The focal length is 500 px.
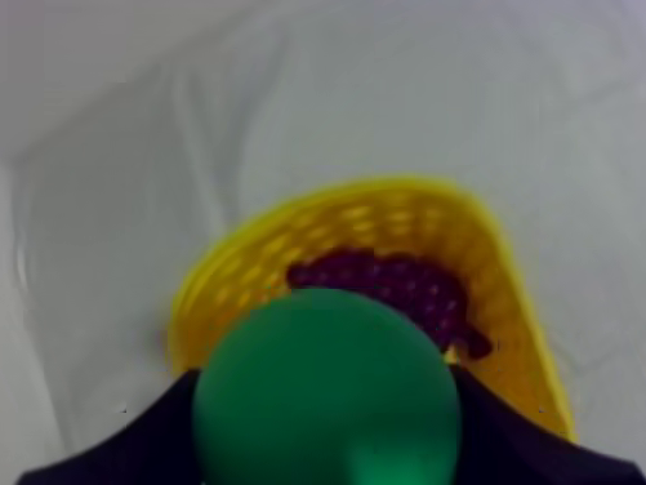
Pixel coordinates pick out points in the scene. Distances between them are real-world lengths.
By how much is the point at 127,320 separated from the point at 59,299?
0.09 meters

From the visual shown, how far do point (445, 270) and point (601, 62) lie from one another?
0.698 ft

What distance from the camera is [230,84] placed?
1.384 ft

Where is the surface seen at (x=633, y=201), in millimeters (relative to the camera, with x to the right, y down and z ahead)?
(222, -29, 306)

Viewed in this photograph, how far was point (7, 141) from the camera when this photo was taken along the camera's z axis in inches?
18.13

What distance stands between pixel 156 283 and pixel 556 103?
1.158 feet

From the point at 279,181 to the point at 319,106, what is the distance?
0.07 m

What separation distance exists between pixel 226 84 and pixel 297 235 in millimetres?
199

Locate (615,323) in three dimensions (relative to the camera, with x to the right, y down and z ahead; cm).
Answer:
(20.3, 5.5, 29.9)

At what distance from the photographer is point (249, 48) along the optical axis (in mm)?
422

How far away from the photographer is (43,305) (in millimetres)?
443

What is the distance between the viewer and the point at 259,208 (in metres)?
0.40

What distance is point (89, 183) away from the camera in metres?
0.45

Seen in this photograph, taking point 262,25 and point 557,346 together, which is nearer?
point 557,346

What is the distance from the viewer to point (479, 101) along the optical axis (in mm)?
352

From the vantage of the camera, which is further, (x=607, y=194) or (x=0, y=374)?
(x=0, y=374)

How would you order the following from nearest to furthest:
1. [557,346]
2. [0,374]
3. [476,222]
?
1. [476,222]
2. [557,346]
3. [0,374]

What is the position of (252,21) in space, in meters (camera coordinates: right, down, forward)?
(-0.065, -0.204, 0.426)

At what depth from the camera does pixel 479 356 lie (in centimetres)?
29.3

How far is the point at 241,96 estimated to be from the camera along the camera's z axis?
0.42m

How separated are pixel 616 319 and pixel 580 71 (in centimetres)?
18.6

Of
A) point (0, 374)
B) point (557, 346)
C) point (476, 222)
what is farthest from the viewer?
point (0, 374)
